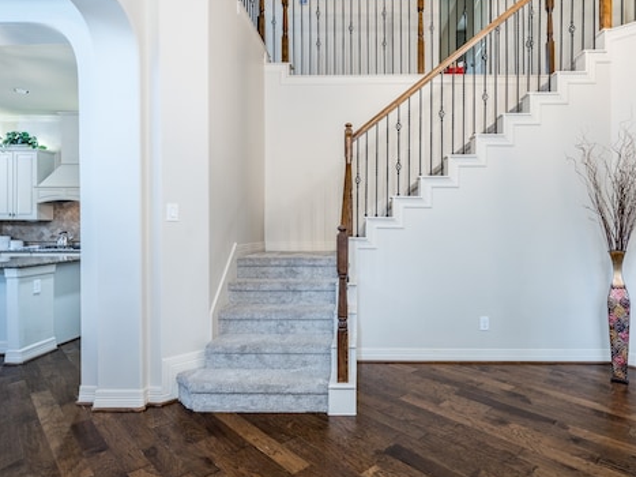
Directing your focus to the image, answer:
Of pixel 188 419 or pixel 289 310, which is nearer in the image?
pixel 188 419

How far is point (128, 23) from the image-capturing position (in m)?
2.52

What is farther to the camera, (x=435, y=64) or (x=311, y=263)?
(x=435, y=64)

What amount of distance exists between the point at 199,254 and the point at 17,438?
4.91ft

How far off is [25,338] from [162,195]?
235cm

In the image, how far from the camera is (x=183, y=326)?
283 centimetres

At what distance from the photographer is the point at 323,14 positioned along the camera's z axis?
5488 mm

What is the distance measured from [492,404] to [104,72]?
355cm

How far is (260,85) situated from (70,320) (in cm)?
345

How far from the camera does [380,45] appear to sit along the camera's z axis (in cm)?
555

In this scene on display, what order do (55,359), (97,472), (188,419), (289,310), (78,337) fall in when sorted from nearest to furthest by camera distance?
(97,472) → (188,419) → (289,310) → (55,359) → (78,337)

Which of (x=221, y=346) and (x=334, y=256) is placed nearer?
(x=221, y=346)

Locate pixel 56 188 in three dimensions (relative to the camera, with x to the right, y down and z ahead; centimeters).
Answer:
(-429, -82, 651)

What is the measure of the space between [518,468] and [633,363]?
2273mm

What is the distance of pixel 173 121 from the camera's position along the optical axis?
2.78 metres

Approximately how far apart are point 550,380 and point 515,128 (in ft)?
7.37

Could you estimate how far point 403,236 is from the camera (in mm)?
3459

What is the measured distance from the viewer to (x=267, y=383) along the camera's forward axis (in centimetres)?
256

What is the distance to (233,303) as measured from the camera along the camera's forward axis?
3.35 m

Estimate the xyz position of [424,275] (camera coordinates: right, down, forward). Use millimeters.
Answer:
(1014, 354, 3437)

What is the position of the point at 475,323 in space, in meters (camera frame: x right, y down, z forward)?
(1.50, 0.80, 3.39)

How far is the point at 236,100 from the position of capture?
3.51 m

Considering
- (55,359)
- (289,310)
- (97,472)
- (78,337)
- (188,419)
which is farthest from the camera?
(78,337)
